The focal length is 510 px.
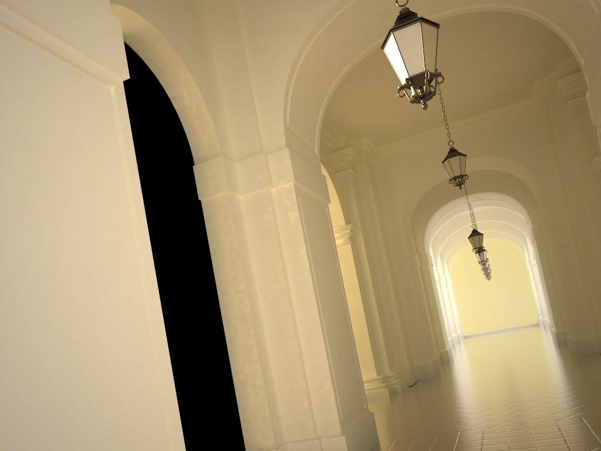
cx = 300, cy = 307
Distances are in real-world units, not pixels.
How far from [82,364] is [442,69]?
10.3 m

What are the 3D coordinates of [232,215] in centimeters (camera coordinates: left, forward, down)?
(83, 624, -112)

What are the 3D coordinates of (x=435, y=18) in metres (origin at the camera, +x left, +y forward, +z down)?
(-1.86, 7.06, -3.97)

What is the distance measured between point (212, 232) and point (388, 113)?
25.2 ft

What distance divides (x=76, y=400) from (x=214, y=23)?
230 inches

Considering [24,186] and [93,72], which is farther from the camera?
[93,72]

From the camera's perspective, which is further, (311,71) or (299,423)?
(311,71)

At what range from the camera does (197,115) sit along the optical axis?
20.5 ft

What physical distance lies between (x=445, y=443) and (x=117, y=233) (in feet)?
16.4

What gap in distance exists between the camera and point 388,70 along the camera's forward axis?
33.6ft

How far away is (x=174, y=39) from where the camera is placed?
576 centimetres

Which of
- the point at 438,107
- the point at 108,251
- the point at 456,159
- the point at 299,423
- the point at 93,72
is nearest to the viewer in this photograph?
the point at 108,251

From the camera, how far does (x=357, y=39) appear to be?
7.01 m

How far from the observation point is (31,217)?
2.55 metres

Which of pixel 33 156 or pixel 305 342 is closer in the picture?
pixel 33 156

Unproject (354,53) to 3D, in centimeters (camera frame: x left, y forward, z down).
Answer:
(-76, 726, -359)

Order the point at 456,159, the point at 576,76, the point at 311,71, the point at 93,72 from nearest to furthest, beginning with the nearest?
the point at 93,72, the point at 311,71, the point at 456,159, the point at 576,76

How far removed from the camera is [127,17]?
5192mm

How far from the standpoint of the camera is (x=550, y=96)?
12.1 meters

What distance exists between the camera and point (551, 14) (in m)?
6.33

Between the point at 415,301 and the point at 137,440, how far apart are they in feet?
39.6

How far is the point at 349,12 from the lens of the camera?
21.1ft

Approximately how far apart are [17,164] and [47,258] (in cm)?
48
